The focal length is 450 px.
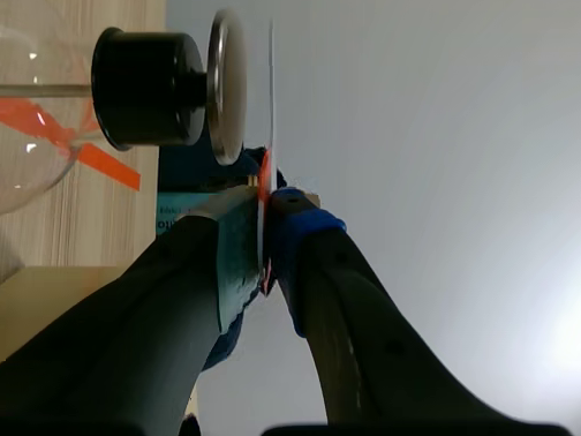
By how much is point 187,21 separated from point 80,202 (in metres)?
0.678

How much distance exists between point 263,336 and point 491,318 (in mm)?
762

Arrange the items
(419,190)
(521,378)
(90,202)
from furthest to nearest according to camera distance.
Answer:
(521,378)
(419,190)
(90,202)

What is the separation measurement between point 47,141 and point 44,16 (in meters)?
0.090

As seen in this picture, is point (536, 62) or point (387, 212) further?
point (387, 212)

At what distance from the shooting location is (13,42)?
0.943 ft

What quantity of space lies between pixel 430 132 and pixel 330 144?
0.804 feet

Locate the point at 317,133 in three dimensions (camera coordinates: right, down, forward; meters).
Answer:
(0.066, -0.205, 1.079)

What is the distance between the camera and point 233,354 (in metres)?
1.617

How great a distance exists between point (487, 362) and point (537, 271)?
18.43 inches

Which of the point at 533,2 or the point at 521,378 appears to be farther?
the point at 521,378

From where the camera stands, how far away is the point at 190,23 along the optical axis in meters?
0.931

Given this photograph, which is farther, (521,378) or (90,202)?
(521,378)

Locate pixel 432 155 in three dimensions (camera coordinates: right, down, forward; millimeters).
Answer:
(356, -157, 1110)

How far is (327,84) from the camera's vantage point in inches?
39.71

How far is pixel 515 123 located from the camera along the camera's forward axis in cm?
105.6

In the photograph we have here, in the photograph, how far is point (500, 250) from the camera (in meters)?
1.296

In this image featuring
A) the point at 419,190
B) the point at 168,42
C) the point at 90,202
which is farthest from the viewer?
the point at 419,190

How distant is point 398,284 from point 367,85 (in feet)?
2.138

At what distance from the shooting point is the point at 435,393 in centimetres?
6.0

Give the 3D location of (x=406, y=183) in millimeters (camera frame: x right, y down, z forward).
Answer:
(302, -89, 1165)

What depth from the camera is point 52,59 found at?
333mm

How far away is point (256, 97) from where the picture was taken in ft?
3.372
